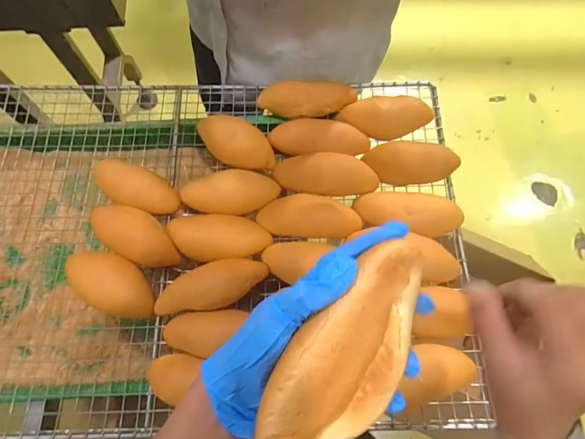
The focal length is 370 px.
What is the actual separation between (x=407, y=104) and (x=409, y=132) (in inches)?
2.13

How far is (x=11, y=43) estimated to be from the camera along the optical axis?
87.9 centimetres

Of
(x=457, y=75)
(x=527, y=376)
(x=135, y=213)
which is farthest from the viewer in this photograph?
(x=457, y=75)

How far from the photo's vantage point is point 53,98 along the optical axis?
2.050 ft

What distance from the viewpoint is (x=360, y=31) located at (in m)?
0.63

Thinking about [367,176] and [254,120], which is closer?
[367,176]

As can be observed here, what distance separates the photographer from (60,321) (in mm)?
591

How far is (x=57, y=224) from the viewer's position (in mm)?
636

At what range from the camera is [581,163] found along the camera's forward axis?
161.3 cm

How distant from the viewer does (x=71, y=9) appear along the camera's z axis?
0.98 metres

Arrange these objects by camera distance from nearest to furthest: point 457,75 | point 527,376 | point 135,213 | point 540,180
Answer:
point 527,376
point 135,213
point 540,180
point 457,75

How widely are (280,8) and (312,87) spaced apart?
0.400ft

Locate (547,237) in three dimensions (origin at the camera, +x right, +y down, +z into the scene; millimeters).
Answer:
(1010, 70, 1469)

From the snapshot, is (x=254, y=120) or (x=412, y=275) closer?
(x=412, y=275)

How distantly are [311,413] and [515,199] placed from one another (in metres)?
1.61

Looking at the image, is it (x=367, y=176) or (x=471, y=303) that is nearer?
(x=471, y=303)

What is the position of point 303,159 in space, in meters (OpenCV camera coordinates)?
(0.016, -0.090, 0.553)

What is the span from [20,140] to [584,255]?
1.80m

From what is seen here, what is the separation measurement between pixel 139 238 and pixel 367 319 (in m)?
0.39

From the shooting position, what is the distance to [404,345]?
0.749 ft

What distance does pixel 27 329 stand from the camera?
22.95 inches

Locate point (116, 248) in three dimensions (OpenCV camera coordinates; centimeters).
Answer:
(-24.1, 4.0, 50.9)

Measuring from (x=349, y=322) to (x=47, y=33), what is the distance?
3.666 feet
